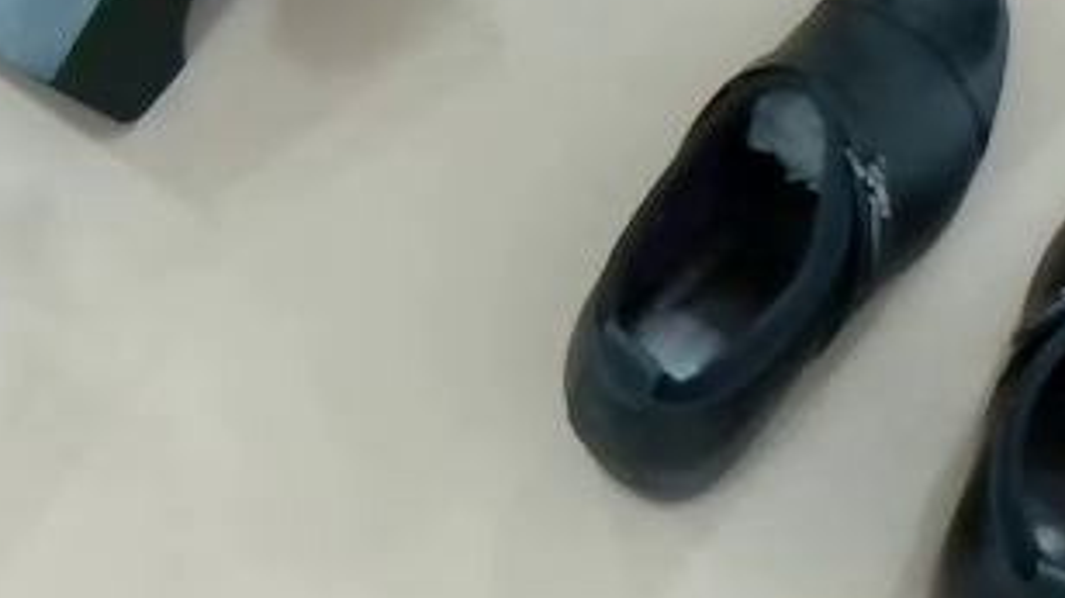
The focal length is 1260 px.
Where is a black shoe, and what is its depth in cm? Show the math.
Pixel: (831, 160)
Edges: (696, 123), (875, 285)
Size in the image = √((875 − 696)² + (285 − 123)²) = 241 px
Real size ≈ 8.3 cm
Depth = focal length × real size ÷ size in the image = 1260 × 8.3 ÷ 241 = 43.4 cm
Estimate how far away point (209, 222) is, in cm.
49.8
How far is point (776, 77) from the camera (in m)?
0.41
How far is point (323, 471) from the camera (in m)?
0.46
